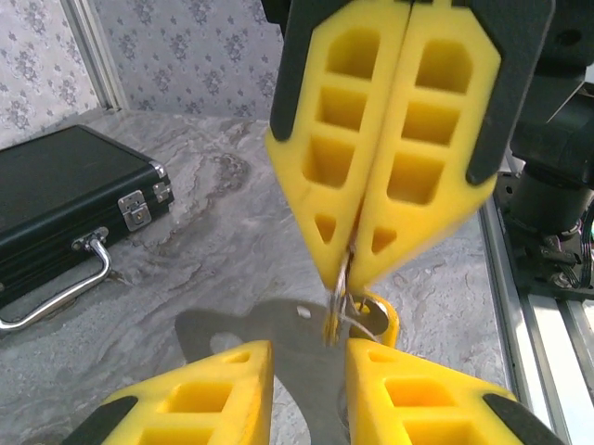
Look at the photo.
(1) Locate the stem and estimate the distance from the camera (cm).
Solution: The camera can't see the stem from here.
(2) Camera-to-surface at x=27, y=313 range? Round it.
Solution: It's about 31 centimetres away.
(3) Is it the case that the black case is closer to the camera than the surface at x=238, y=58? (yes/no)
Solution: Yes
